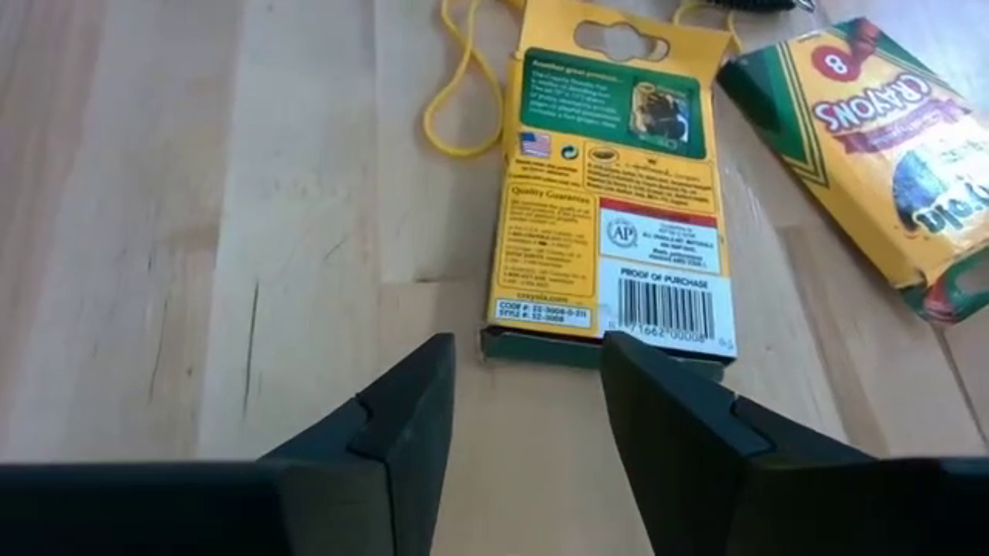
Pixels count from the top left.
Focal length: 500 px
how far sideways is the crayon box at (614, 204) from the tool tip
2.5 centimetres to the right

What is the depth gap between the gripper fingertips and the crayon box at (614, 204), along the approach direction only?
About 5.1 centimetres

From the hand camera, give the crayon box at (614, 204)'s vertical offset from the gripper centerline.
2.4 centimetres up

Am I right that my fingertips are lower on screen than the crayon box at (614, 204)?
Yes

